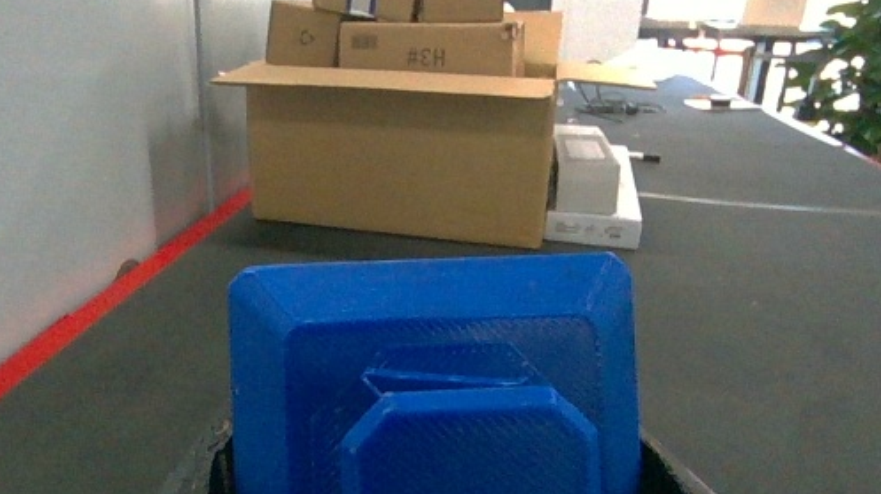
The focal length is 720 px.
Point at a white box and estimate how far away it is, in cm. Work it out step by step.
Location: (587, 167)
Endpoints: (558, 169), (618, 171)
Size in the image = √((618 - 558)² + (171 - 169)²) = 60 px
Actual size ≈ 8.8 cm
Depth = focal length × actual size / size in the image = 720 × 8.8 / 60 = 105.6 cm
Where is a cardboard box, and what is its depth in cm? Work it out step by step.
Location: (465, 50)
Endpoints: (341, 48), (522, 48)
Size in the image = 522 - 341 = 181 px
Actual size ≈ 26.7 cm
Depth = focal length × actual size / size in the image = 720 × 26.7 / 181 = 106.2 cm
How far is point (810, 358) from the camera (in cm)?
78.9
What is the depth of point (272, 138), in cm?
112.5
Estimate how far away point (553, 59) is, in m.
1.24
